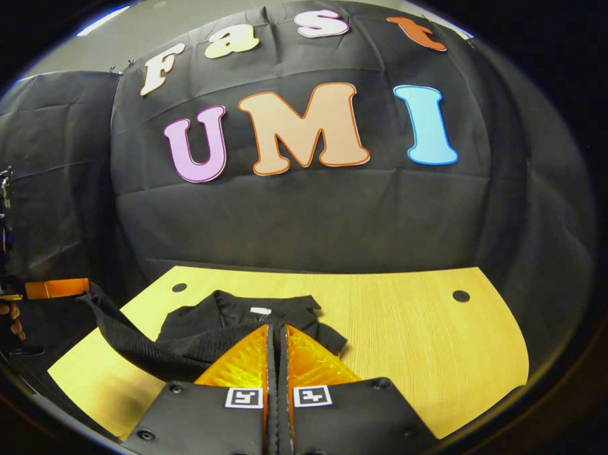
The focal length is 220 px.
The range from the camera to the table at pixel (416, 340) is 342 mm.
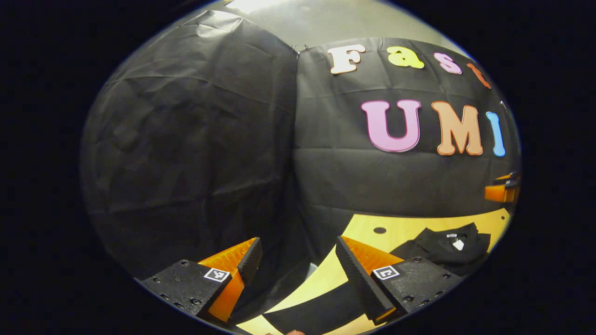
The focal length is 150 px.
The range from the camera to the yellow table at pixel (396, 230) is 417 mm.
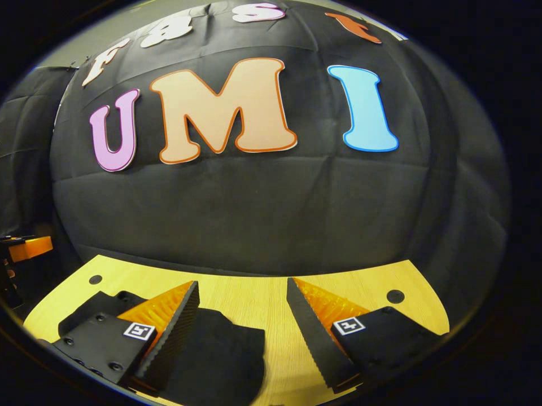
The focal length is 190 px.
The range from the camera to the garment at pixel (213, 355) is 198 mm.
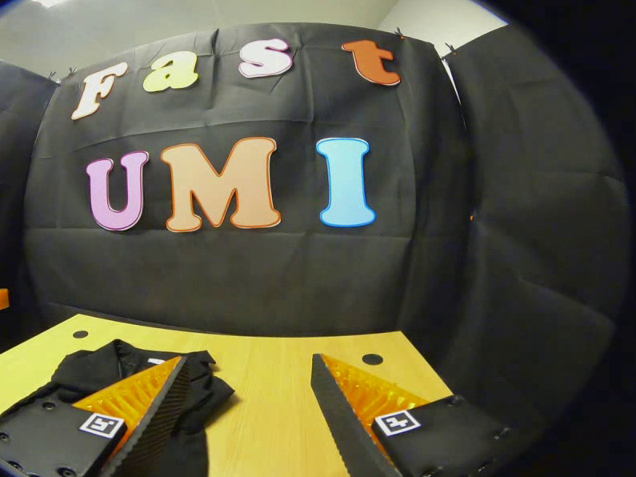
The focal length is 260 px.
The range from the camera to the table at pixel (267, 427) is 318 mm.
